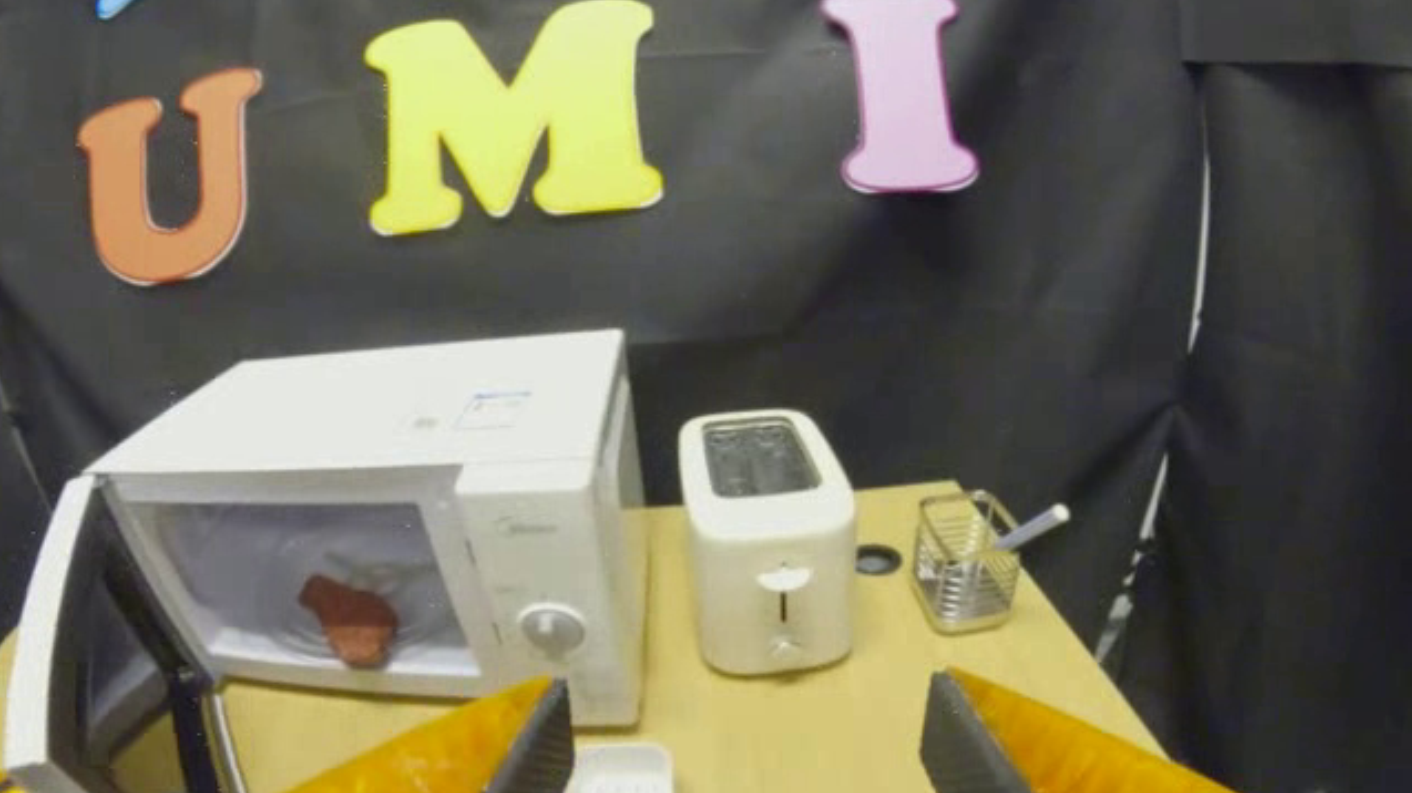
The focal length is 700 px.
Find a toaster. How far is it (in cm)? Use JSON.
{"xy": [765, 488], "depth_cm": 54.5}
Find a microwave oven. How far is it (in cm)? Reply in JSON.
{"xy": [351, 532], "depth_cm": 64.9}
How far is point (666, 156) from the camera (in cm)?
78.8
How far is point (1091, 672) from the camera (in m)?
0.496
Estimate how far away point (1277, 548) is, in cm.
68.7
